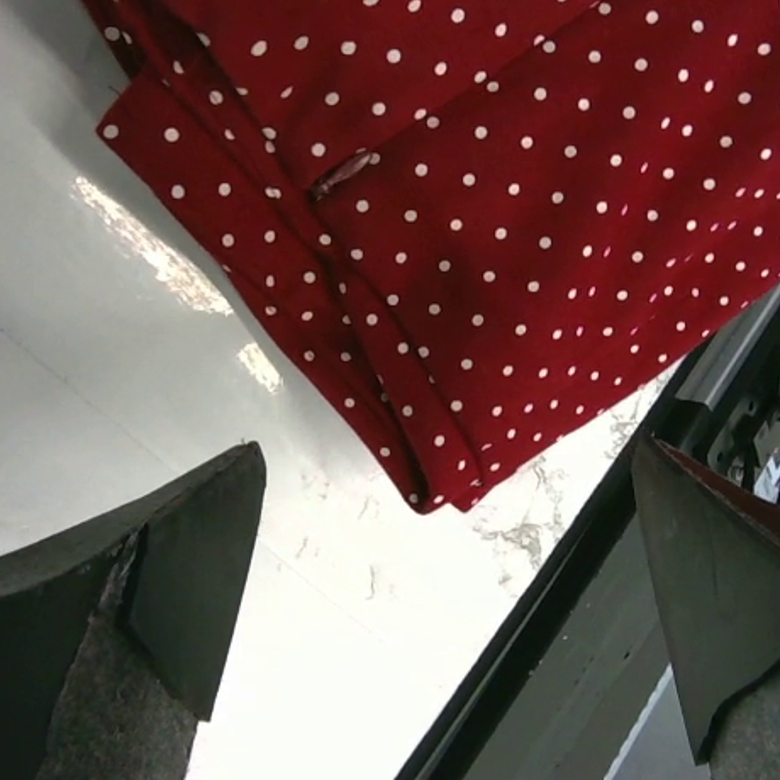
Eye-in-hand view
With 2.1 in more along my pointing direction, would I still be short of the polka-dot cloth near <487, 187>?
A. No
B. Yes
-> B
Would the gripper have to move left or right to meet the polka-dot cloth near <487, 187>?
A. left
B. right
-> B
